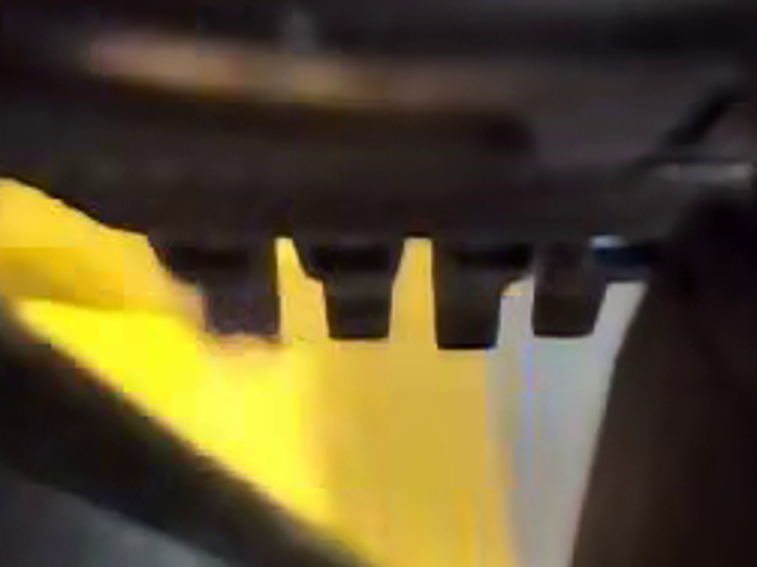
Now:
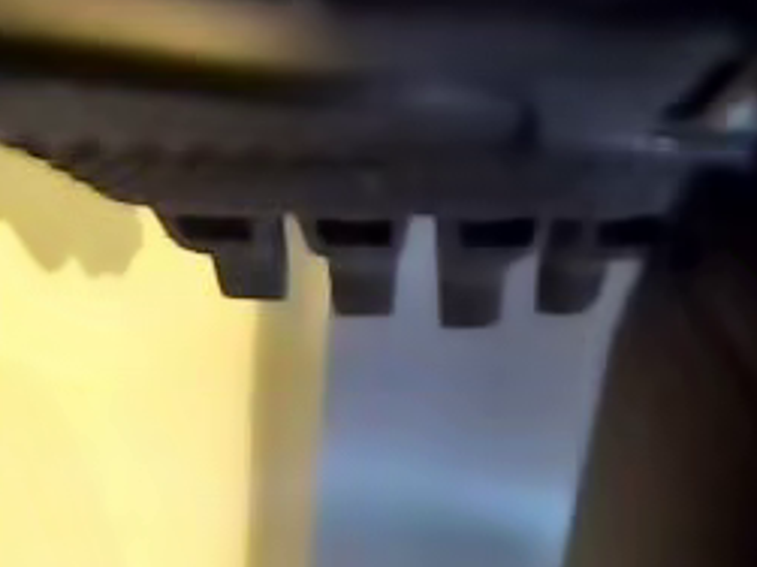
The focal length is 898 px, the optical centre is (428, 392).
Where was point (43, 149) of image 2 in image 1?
on the gripper
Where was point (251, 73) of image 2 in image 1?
on the gripper
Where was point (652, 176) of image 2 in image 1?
on the gripper
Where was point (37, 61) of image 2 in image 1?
on the gripper
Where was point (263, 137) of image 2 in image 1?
on the gripper
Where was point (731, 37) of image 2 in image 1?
on the gripper
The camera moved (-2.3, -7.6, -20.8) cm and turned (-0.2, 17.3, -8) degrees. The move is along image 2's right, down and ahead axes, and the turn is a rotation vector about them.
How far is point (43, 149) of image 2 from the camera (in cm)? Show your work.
Same point in image 1: it moves with the camera, so can't triangulate
Estimated depth ~ 6.3 cm
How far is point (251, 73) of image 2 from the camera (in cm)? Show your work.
Same point in image 1: it moves with the camera, so can't triangulate
Estimated depth ~ 5.3 cm
